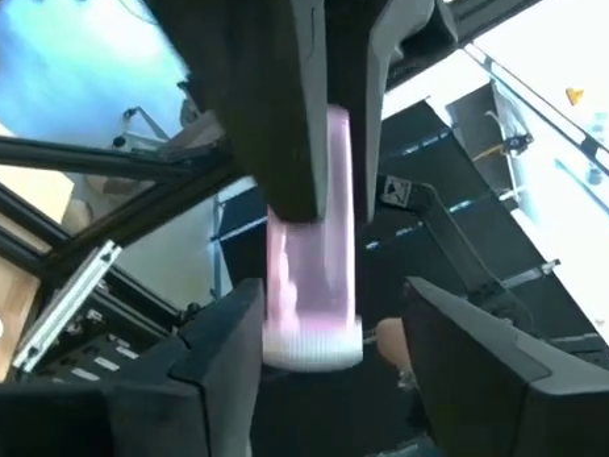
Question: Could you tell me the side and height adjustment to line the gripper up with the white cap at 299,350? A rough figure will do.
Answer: left: 0.01 m, down: 0.01 m

